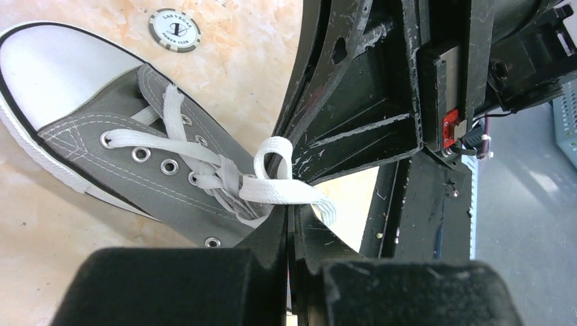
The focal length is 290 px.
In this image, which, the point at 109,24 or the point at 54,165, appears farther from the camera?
the point at 109,24

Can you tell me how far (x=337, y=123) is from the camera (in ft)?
0.443

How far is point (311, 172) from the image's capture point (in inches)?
5.75

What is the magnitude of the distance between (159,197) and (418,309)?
155 mm

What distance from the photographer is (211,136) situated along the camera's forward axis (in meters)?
0.185

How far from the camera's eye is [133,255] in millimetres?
33

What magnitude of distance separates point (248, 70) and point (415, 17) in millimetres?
191

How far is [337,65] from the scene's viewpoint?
0.352ft

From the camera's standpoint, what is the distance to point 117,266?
32mm

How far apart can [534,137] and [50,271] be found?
0.741 meters

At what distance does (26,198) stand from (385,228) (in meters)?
0.296

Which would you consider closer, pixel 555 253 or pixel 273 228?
pixel 273 228

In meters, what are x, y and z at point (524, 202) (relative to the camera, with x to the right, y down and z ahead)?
(0.372, 0.063, 0.467)

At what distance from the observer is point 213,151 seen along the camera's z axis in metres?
0.176

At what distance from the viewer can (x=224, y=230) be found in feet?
0.559

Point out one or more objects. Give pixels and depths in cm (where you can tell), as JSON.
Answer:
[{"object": "flat white lace", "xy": [283, 191]}, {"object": "poker chip", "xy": [174, 29], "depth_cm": 23.8}, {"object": "shoe", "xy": [116, 139], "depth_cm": 14.6}]

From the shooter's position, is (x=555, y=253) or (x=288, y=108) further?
(x=555, y=253)

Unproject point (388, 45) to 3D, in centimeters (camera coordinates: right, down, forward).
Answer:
(3.7, -4.6, 11.4)
